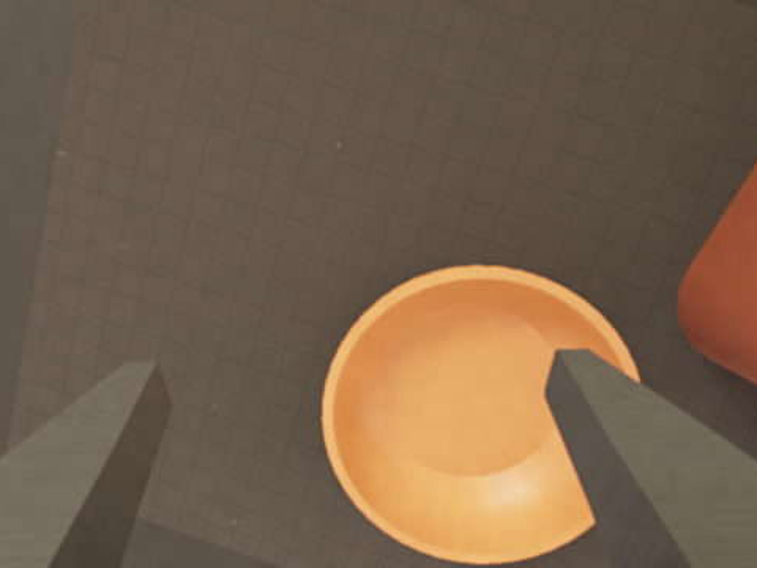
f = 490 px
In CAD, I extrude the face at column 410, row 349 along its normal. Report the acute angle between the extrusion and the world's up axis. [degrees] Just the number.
0
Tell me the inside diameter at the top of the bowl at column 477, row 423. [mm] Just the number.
108
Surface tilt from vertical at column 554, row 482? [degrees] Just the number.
38
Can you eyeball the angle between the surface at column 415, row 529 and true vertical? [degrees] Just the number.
6
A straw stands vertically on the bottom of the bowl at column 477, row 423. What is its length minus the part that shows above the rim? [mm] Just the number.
28
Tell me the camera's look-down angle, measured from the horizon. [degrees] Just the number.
80
